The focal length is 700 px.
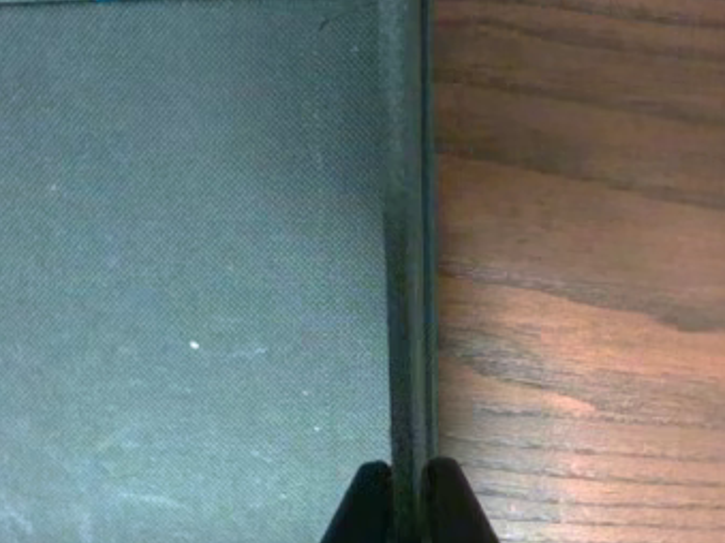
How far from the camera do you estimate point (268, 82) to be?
0.142m

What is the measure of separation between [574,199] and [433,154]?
0.102ft

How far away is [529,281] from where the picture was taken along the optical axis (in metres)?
0.147

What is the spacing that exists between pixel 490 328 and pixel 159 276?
0.072m

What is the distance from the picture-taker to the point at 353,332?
0.486 feet

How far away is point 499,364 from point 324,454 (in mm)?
43

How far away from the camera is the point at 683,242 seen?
14.2 cm

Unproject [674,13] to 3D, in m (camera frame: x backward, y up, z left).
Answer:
(-0.136, 0.052, -0.063)

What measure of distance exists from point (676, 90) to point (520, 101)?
0.105 ft

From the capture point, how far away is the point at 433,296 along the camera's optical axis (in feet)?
0.480

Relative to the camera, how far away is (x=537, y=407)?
0.150 meters

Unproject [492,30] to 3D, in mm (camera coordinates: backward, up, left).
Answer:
(-140, 49, -27)

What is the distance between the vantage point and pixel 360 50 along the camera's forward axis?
0.139 m

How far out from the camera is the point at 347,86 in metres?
0.140

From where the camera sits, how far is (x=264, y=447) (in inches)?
6.06

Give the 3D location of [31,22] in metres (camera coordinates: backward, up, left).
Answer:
(-0.145, 0.051, 0.068)

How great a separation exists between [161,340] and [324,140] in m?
0.056

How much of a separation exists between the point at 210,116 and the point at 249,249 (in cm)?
2.8
